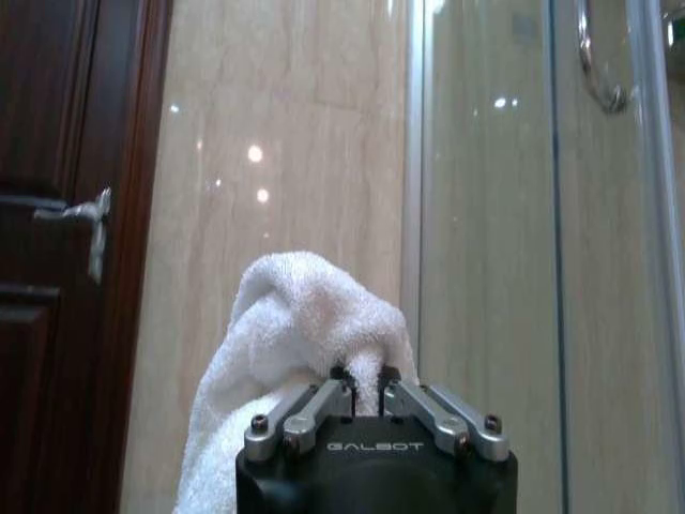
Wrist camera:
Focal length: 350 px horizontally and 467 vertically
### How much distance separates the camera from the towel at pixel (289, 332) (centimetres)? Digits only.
18.6

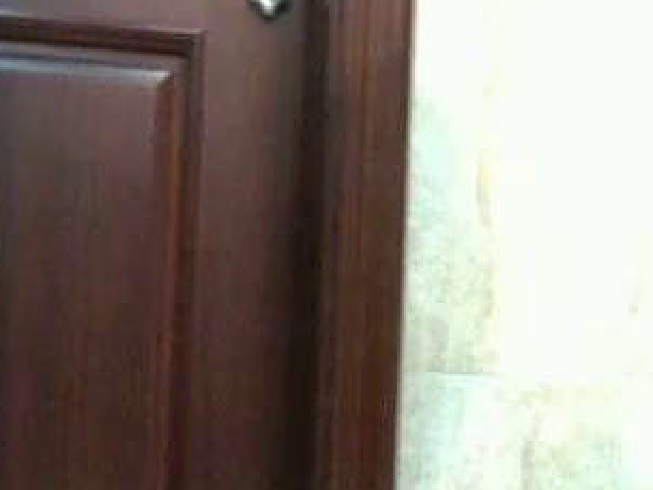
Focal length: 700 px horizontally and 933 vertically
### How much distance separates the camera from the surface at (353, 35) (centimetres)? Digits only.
66.7

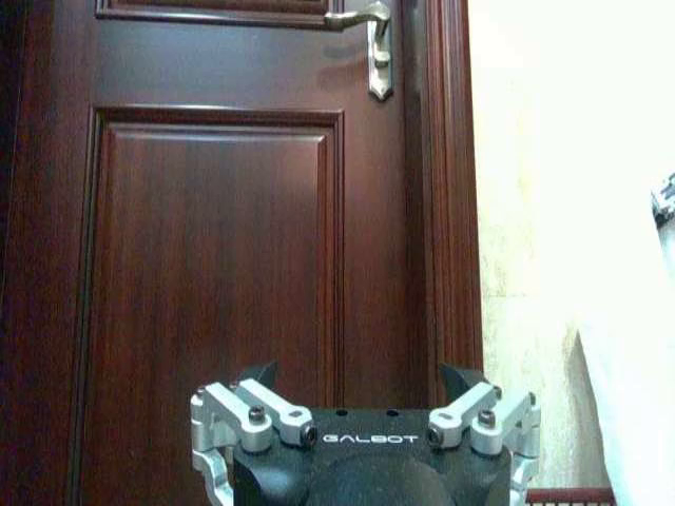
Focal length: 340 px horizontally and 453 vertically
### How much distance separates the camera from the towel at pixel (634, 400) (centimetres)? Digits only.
49.2

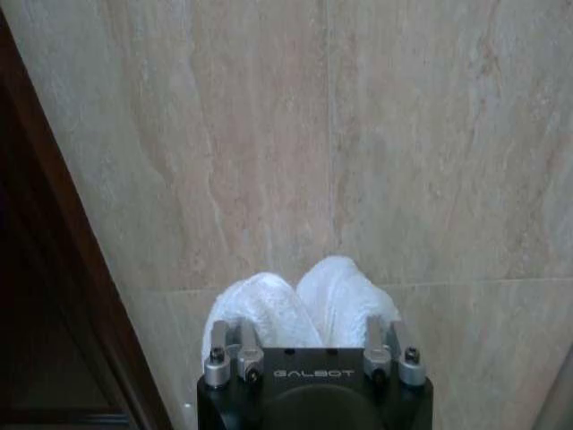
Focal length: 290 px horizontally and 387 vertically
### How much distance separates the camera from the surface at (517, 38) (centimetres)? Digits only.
21.8

